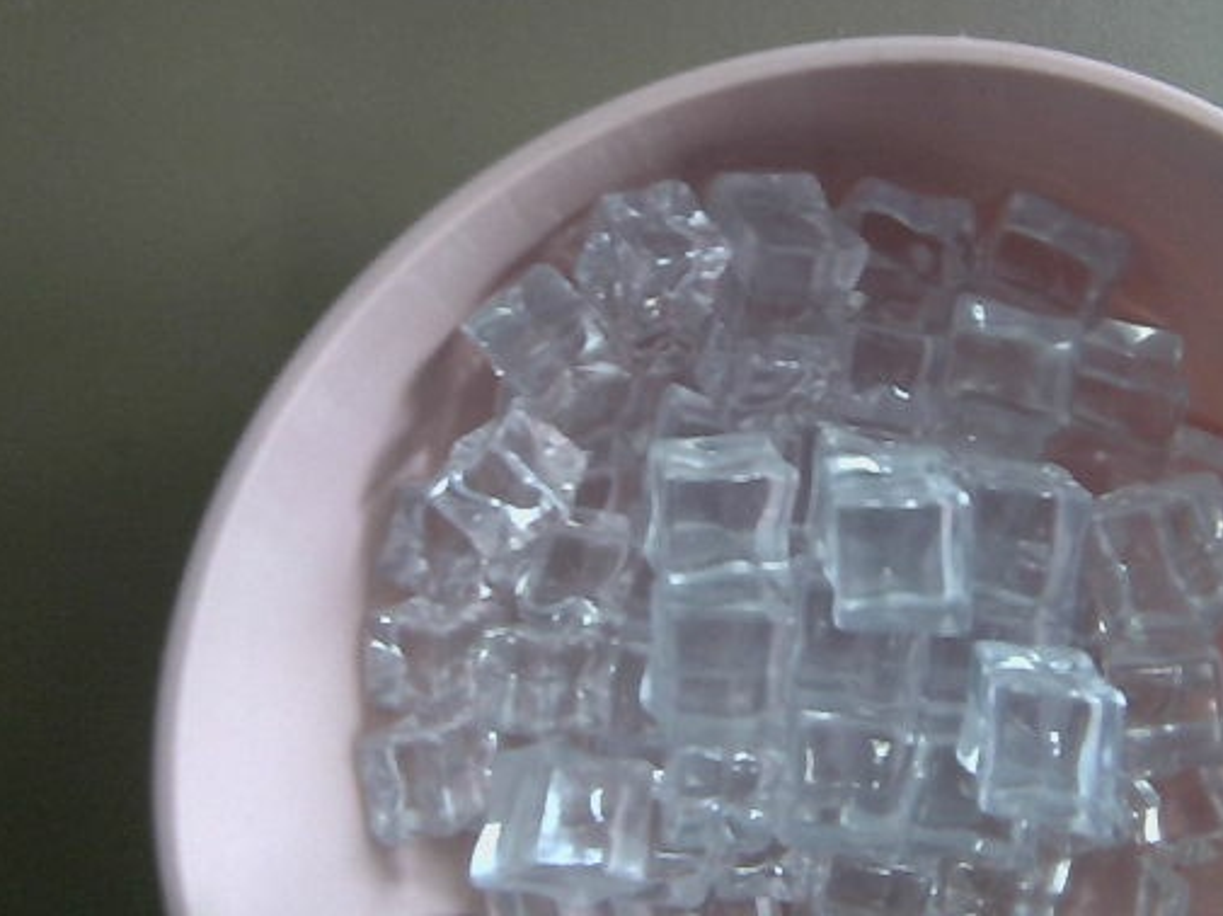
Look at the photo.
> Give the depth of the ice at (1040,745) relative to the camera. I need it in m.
Close to 0.186 meters.
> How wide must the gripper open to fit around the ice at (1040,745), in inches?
Probably around 1.0 inches.
